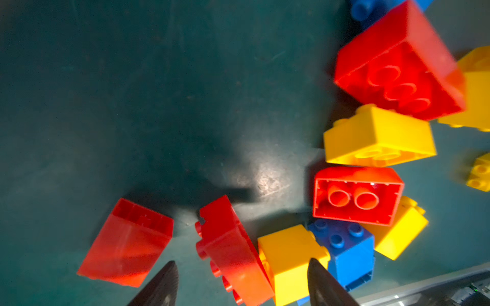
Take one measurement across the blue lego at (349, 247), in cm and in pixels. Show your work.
Real size ≈ 3.3 cm
Edges: (330, 256), (373, 236)
Size in the image = sqrt((373 - 330)^2 + (256 - 236)^2) = 47 px
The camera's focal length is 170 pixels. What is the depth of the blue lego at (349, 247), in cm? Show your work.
Depth = focal length * real size / size in the image = 170 * 3.3 / 47 = 11.9 cm
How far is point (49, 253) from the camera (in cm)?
9.4
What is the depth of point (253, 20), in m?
0.080
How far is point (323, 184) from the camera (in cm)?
12.3
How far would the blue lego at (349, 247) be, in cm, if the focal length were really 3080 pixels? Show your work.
Depth = focal length * real size / size in the image = 3080 * 3.3 / 47 = 216.3 cm
